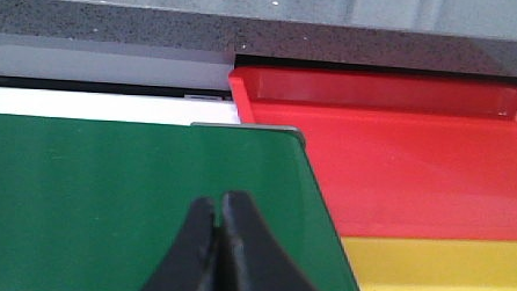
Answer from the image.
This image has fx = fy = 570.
left or right of the gripper, the shallow red plastic tray at (426, 158)?

Right.

Tell me the distance from the viewpoint to the shallow red plastic tray at (426, 158). I need it in m. Roughly is fine.

Close to 0.51 meters.

